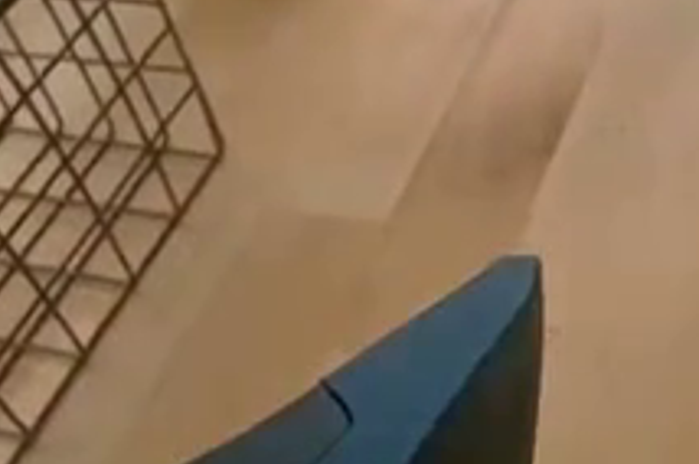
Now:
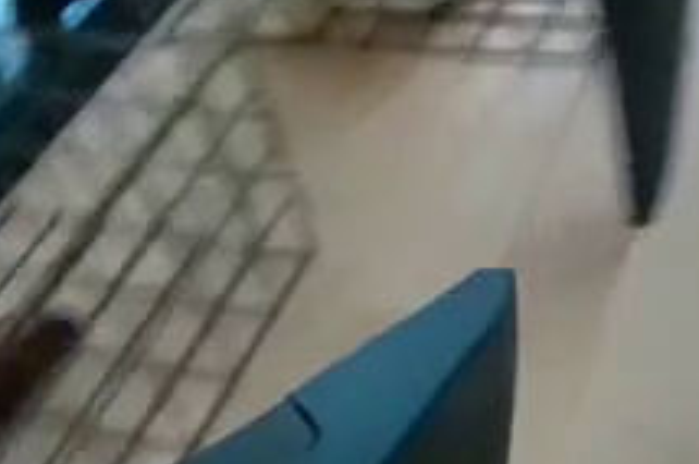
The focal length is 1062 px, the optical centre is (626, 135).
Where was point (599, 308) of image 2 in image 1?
[522, 207]
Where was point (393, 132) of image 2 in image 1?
[315, 30]
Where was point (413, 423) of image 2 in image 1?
on the gripper
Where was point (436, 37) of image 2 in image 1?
out of view
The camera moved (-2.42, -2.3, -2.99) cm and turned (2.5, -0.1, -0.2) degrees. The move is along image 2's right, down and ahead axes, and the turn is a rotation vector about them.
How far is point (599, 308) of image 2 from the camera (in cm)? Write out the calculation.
Match in image 1: (522, 207)
Lens distortion: small
With the camera's turn undone = (522, 207) rotated by (-2.5, 0.1, 0.2) degrees = (523, 253)
Parallax in x = 523 - 599 = -76 px
Pixels from centre = 523 - 626 = -103 px
Depth = (focal length × move right - pixels from centre × move ahead) / parallax = (1062 × (-2.42) - (-103) × (-2.99)) / (-76) = (-2570.04 - 307.97) / (-76) = -2878.01 / (-76) = 37.9 cm
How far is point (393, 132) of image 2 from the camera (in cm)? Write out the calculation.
Match in image 1: (315, 30)
Lens distortion: small
With the camera's turn undone = (315, 30) rotated by (-2.5, 0.1, 0.2) degrees = (318, 76)
Parallax in x = 318 - 393 = -75 px
Pixels from centre = 318 - 626 = -308 px
Depth = (focal length × move right - pixels from centre × move ahead) / parallax = (1062 × (-2.42) - (-308) × (-2.99)) / (-75) = (-2570.04 - 920.92) / (-75) = -3490.96 / (-75) = 46.5 cm
